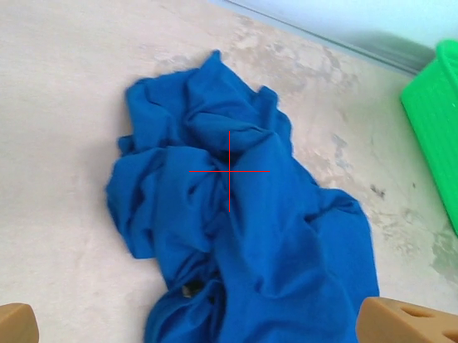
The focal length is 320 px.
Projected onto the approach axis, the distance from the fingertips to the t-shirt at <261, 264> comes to 13 cm.
